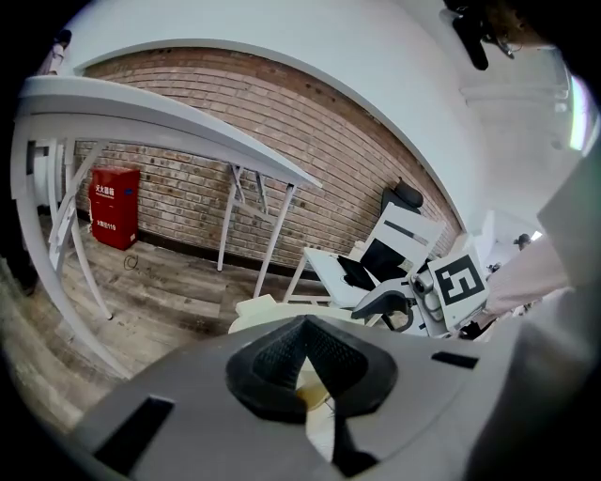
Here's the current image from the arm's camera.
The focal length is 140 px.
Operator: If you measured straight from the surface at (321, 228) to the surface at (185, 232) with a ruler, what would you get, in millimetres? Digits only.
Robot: 1006
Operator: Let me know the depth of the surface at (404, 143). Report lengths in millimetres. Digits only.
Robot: 861
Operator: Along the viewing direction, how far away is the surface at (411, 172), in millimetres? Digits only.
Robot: 1055
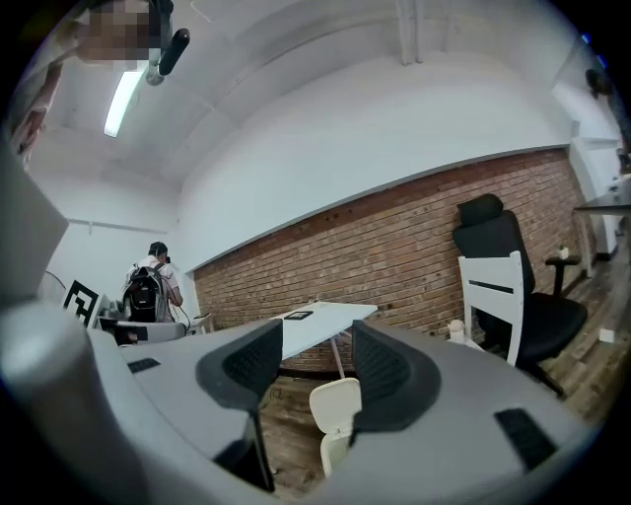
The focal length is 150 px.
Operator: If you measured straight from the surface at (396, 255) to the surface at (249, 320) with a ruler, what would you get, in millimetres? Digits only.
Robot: 1543
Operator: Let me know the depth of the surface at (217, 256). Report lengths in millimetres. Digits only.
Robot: 1541
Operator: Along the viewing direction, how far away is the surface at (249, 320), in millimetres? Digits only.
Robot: 1432
